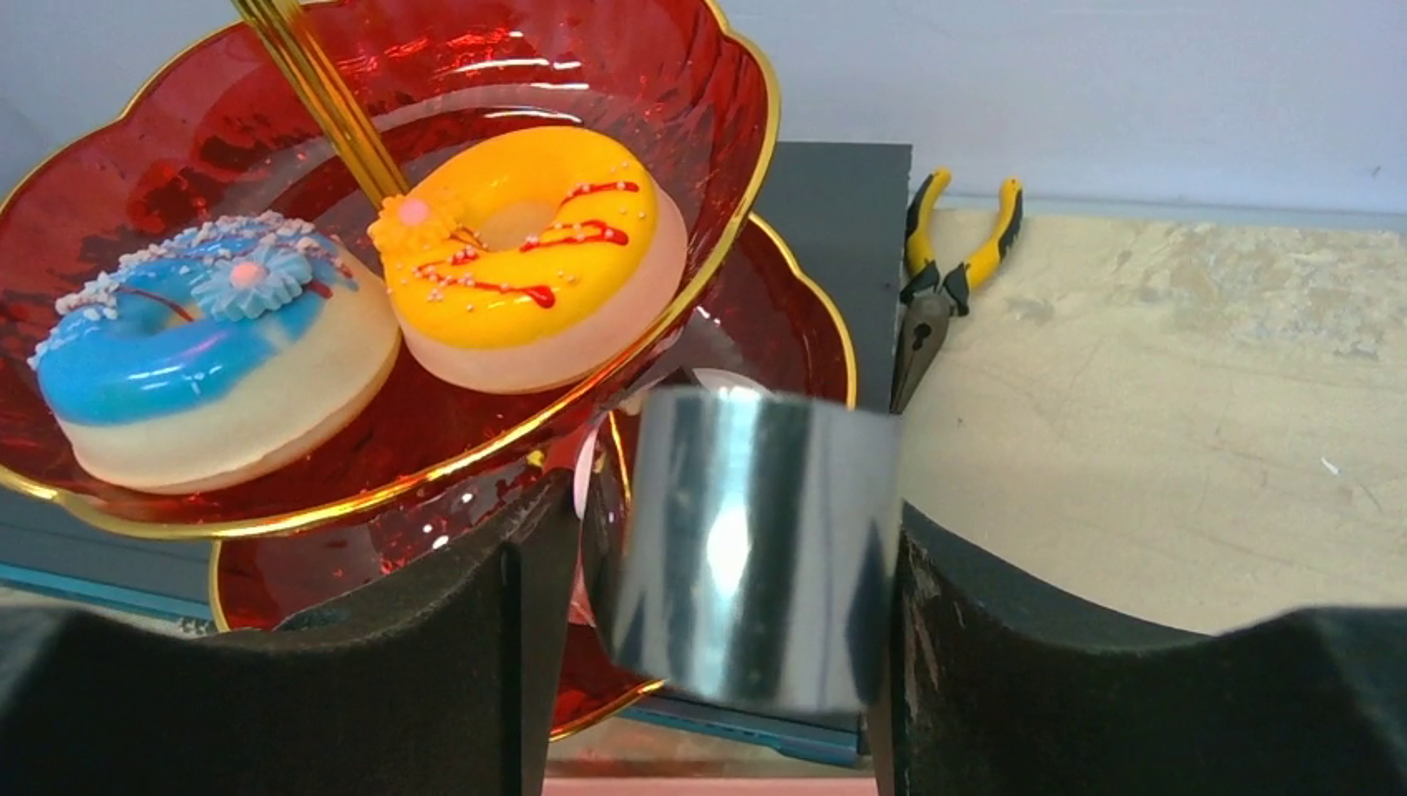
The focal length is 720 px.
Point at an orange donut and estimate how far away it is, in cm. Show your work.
Pixel: (535, 239)
Edge pixels: (405, 339), (652, 180)
Span in the image = √((652 − 405)² + (339 − 180)²) = 294 px
Physical span ≈ 6.3 cm
Distance from the camera = focal length × physical span ÷ span in the image = 720 × 6.3 ÷ 294 = 15.4 cm
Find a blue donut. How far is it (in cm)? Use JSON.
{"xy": [208, 302], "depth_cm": 14.0}
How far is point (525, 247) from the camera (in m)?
0.148
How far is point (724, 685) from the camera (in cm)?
9.7
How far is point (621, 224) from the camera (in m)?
0.150
